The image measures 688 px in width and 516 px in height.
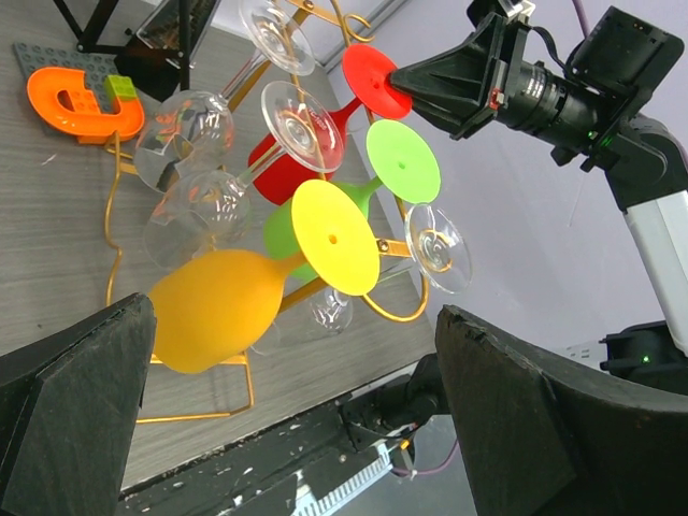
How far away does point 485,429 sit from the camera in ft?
0.37

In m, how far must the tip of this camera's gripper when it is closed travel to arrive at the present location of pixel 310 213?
0.13

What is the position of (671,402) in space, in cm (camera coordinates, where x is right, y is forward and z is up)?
(5.1, 7.7, -2.3)

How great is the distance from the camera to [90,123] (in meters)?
0.54

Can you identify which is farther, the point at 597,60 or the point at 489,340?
the point at 597,60

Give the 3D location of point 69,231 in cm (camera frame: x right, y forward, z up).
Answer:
(-30.9, 49.7, 3.0)

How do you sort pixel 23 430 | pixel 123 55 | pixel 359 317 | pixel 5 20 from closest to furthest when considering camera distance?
pixel 23 430 < pixel 5 20 < pixel 123 55 < pixel 359 317

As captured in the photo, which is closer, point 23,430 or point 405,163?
point 23,430

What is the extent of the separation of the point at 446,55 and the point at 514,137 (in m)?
0.54

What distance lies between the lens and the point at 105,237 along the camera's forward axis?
0.53m

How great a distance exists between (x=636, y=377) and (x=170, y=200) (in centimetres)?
50.6

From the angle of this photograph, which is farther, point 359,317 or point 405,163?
point 359,317

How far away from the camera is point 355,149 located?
1.05 m

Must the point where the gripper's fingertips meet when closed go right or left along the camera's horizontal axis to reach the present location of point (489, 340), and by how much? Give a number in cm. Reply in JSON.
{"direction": "right", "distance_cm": 5.0}

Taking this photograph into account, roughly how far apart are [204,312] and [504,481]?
244 millimetres

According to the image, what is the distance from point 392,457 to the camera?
0.73 metres

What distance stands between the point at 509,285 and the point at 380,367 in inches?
12.64

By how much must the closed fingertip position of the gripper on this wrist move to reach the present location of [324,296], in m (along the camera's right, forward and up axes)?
(-0.003, 0.268, -0.015)

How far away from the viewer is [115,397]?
11.4 cm

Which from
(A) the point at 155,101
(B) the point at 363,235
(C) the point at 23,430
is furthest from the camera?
(A) the point at 155,101

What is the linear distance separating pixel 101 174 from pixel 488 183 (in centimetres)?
70.2

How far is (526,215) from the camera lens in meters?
0.90

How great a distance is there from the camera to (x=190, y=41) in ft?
2.00

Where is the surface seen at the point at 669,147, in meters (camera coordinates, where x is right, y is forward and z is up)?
(0.296, 0.447, 0.101)

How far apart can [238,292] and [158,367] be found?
26.7cm

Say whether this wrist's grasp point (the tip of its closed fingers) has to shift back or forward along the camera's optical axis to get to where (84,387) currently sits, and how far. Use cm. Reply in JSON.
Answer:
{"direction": "back", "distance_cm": 5.1}

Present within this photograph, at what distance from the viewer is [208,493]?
0.49 metres
